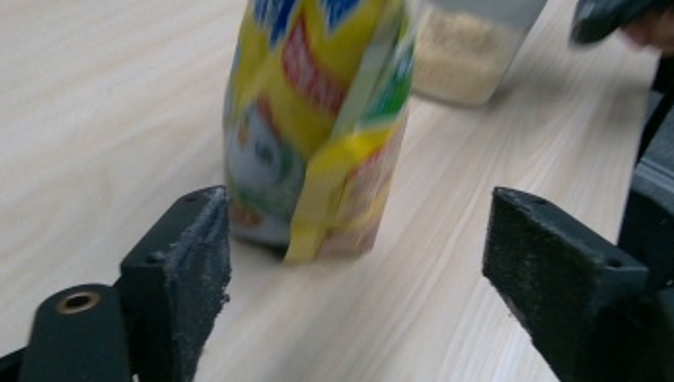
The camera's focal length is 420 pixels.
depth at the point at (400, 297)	20.3 centimeters.
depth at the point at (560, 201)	26.4 centimeters.
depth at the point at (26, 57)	25.7 centimeters.
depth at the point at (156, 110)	24.9 centimeters.
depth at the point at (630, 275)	6.8 centimeters.
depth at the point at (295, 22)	12.6 centimeters.
